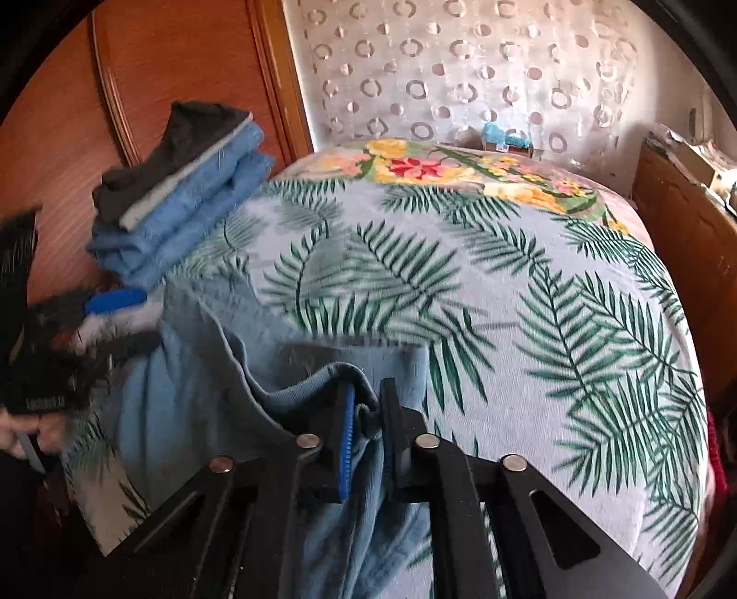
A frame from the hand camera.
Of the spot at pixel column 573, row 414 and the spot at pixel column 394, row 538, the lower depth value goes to the spot at pixel column 394, row 538.
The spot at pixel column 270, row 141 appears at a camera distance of 42.7 inches.
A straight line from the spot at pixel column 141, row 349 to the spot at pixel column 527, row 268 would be 12.0 inches long.
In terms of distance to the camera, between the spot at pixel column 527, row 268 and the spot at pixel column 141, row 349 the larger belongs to the spot at pixel column 527, row 268.
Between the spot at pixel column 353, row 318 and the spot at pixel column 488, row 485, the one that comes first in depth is the spot at pixel column 488, row 485.
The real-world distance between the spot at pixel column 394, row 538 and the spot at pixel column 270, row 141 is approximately 55.3 inches.
